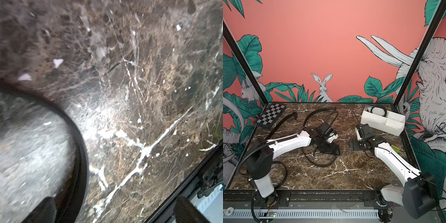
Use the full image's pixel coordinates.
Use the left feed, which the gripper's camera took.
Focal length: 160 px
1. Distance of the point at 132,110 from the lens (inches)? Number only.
7.4
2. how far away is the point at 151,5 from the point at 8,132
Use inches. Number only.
7.0
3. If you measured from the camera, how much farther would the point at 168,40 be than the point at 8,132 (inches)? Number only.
2.3
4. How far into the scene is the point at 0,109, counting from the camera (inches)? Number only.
4.9
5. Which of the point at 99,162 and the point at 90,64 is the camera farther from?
point at 99,162
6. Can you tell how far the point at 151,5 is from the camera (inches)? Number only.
6.6
